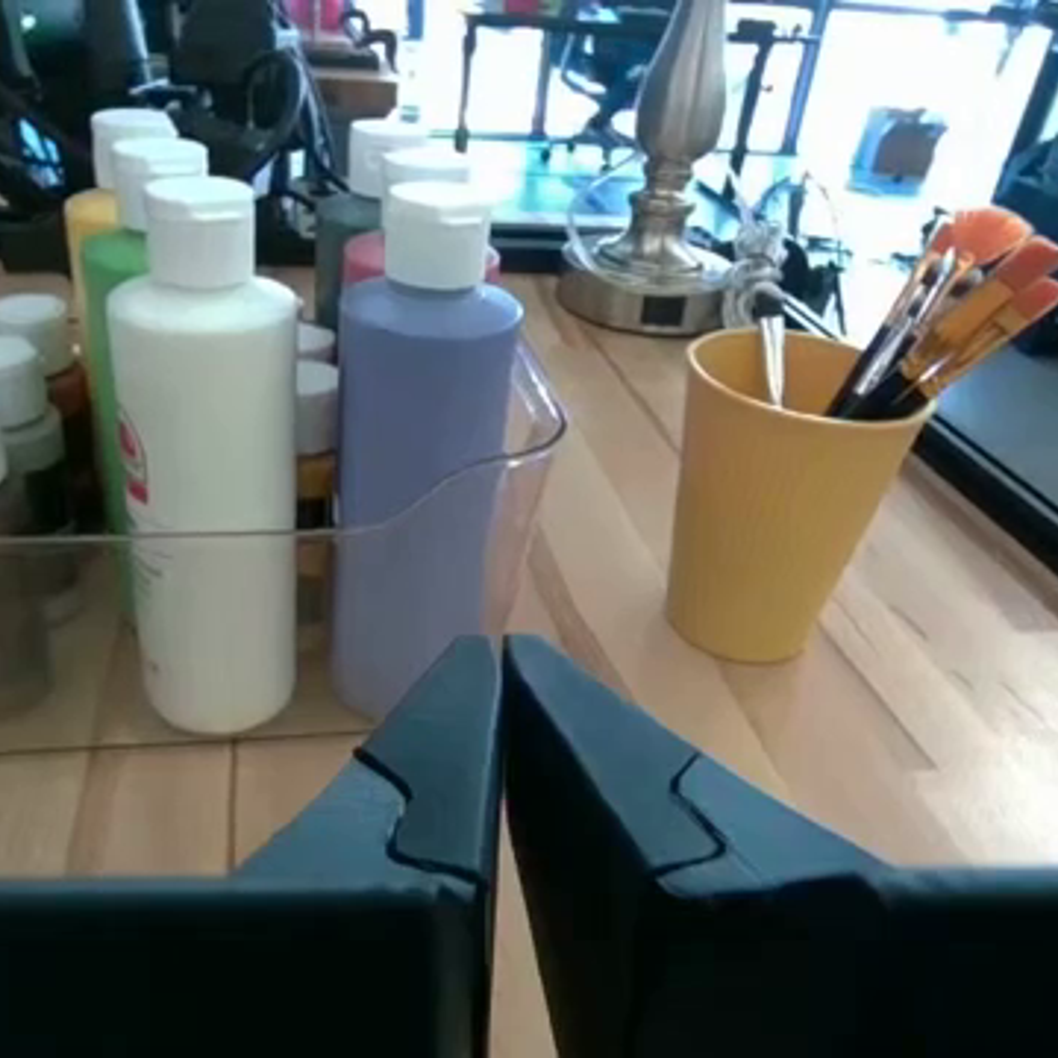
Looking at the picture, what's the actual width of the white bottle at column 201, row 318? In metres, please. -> 0.044 m.
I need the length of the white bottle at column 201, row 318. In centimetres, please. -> 16.2 cm.
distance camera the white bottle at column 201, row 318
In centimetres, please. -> 22.9 cm.
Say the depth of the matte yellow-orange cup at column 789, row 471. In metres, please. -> 0.302 m.
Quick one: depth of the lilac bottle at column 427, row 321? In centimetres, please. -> 24.3 cm.
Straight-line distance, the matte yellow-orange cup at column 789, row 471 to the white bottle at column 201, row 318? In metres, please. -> 0.187 m.
